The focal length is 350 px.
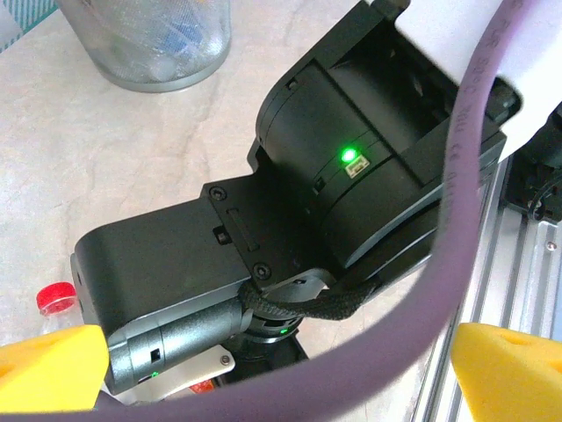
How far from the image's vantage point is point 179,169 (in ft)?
1.42

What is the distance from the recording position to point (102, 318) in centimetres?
10.6

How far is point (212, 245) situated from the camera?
0.13 meters

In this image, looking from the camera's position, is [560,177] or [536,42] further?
[560,177]

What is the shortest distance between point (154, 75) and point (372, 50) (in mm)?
419

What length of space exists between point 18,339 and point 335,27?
40.6cm

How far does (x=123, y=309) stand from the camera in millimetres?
105

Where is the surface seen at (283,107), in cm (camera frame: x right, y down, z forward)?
(0.3, -3.8, 12.5)

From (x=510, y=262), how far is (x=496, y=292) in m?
0.04

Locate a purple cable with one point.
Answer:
(463, 176)

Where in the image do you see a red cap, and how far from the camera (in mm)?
(55,298), 320 mm

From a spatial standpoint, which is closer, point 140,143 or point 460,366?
point 460,366

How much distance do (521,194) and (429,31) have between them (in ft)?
1.34

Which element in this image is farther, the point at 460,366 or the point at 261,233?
the point at 261,233

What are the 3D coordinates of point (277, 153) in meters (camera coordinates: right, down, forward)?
(0.001, -0.022, 0.132)

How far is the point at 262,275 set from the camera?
0.420 feet

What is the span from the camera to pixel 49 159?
0.44 m

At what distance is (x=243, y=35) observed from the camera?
1.788 ft

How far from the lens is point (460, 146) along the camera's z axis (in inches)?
3.23
